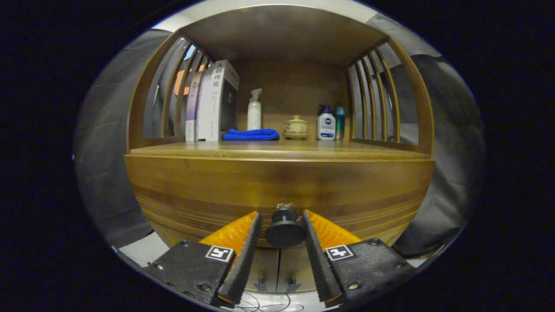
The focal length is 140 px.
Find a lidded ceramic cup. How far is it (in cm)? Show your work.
Pixel: (296, 127)
Edge pixels: (284, 127), (307, 127)
Span in the image = 307 - 284 = 23 px
Physical span ≈ 6.9 cm
Distance from the camera = focal length * physical span / span in the image = 140 * 6.9 / 23 = 42.0 cm
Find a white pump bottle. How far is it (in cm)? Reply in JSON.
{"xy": [254, 110], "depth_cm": 41.6}
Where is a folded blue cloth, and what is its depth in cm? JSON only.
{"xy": [251, 135], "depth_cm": 33.3}
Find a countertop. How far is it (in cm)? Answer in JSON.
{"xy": [277, 149], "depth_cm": 15.8}
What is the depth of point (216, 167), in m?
0.135
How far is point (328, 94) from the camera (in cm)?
45.1
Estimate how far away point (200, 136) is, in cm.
31.6
